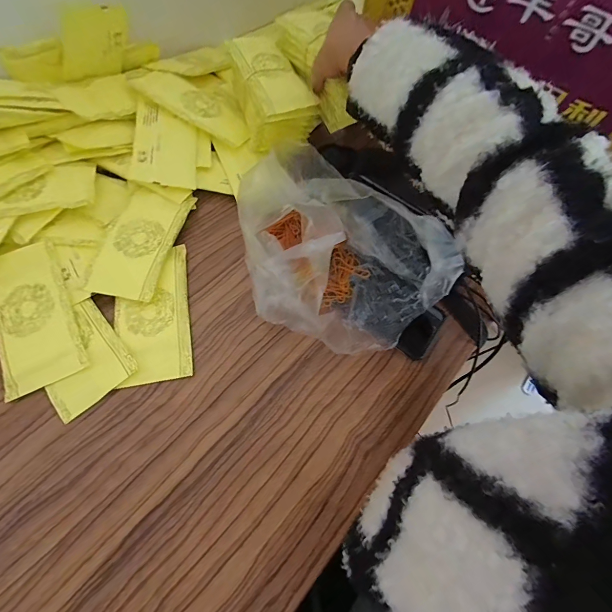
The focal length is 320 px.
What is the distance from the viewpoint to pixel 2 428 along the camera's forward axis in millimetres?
313

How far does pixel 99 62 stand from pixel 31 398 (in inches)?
18.24

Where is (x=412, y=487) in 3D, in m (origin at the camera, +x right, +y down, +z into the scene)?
(0.076, 0.128, 0.224)

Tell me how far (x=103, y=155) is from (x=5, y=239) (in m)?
0.162

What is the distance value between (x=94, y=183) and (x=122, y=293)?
0.173m

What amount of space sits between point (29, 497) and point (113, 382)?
116 millimetres

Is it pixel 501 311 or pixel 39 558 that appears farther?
pixel 39 558

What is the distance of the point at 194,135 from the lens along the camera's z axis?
1.539 ft

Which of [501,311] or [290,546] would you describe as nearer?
[501,311]

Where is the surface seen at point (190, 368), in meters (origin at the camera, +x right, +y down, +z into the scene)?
(-0.129, 0.070, 0.353)

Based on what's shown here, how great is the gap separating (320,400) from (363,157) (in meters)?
0.336

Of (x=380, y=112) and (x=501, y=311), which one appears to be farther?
(x=380, y=112)

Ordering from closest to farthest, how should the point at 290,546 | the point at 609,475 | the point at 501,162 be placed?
the point at 609,475 < the point at 501,162 < the point at 290,546

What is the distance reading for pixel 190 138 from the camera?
466 millimetres

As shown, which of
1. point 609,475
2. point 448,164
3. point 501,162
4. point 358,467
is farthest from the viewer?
point 358,467

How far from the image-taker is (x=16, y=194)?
0.382 m

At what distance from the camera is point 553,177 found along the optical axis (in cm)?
19.9

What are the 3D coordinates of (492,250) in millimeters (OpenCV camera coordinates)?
(136, -41, 232)

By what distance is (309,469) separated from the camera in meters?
0.324

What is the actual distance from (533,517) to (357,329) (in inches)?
8.28

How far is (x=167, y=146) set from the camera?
1.466 feet

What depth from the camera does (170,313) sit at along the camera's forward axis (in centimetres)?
37.5

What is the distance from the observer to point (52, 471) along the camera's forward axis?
11.87 inches
